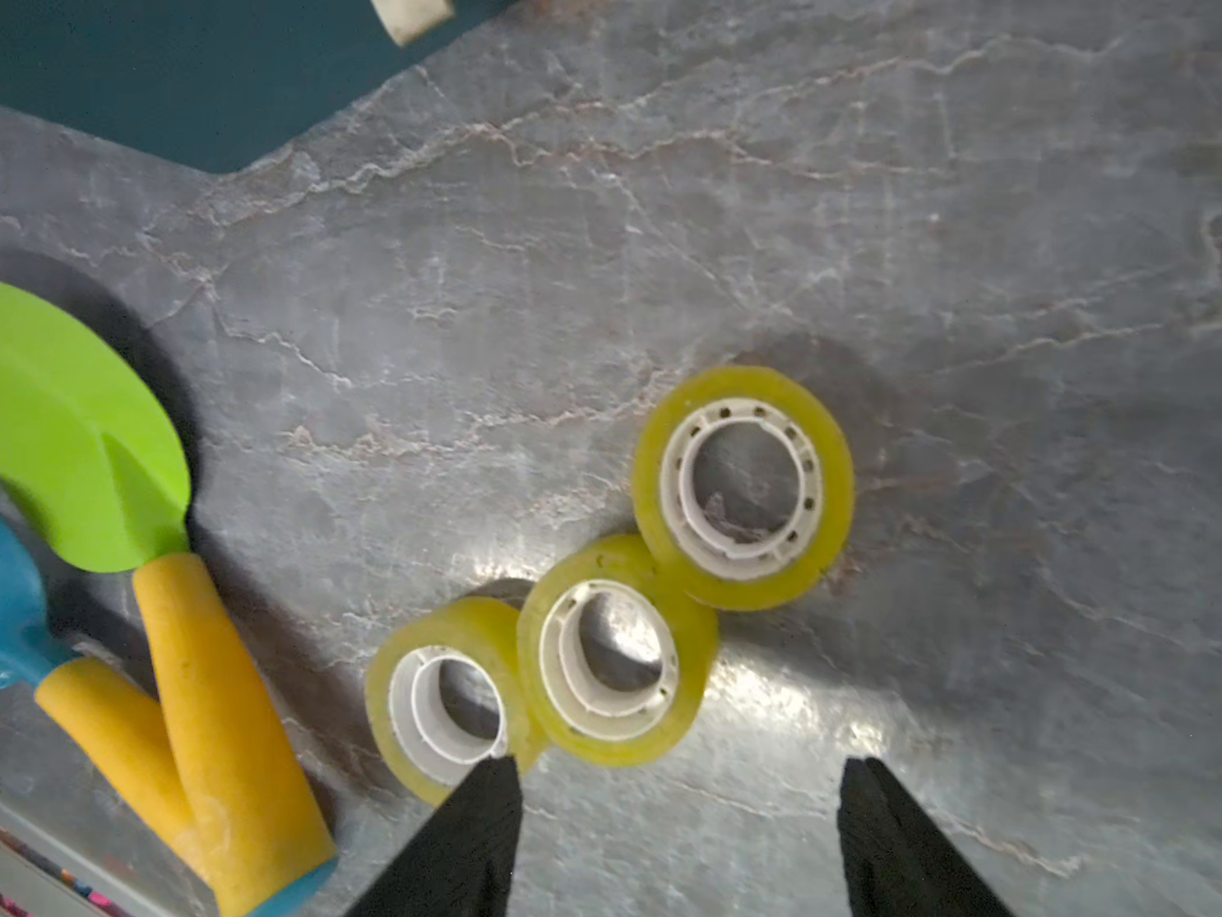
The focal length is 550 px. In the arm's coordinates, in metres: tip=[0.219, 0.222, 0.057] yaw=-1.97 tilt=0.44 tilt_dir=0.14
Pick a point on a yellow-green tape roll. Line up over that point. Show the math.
Yellow-green tape roll: pixel (617, 728)
Where the gripper would land: (711, 698)
Gap right in the picture ~ -0.023 m
Gap up in the picture ~ -0.008 m
Picture right, in the arm's axes = (cos(yaw), sin(yaw)) = (cos(-1.97), sin(-1.97)) = (-0.389, -0.921)
Picture up, in the arm's axes = (-sin(yaw), cos(yaw)) = (0.921, -0.389)
Move = gap right * picture right + gap up * picture up = -0.023 * (-0.389, -0.921) + (-0.008) * (0.921, -0.389) = (0.002, 0.024) m
New position = tip + move = (0.219, 0.222) + (0.002, 0.024) = (0.221, 0.246) m
Distance to move = sqrt(0.002**2 + 0.024**2) = 0.024 m
Already lined up (within 0.02 m)? 0.024 >= 0.02, so no
